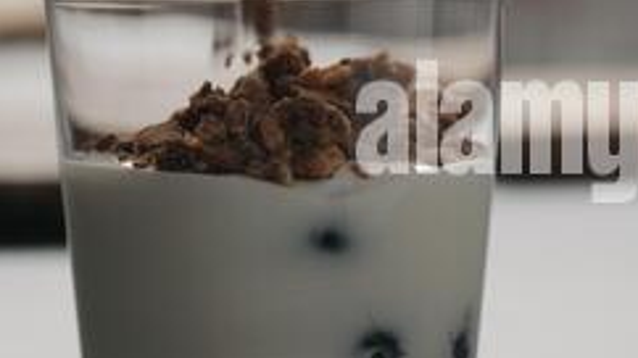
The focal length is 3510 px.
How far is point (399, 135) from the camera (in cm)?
64.4
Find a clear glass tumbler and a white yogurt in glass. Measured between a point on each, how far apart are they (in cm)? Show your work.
Clear glass tumbler: at (275, 246), depth ~ 63.9 cm
White yogurt in glass: at (278, 293), depth ~ 63.9 cm
Difference across the image ~ 0.9 cm
Depth difference = 63.9 - 63.9 = 0.0 cm
Total distance = sqrt(difference across the image**2 + depth difference**2) = sqrt(0.9**2 + 0.0**2) = 0.9 cm
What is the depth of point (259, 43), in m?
0.652
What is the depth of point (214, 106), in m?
0.637
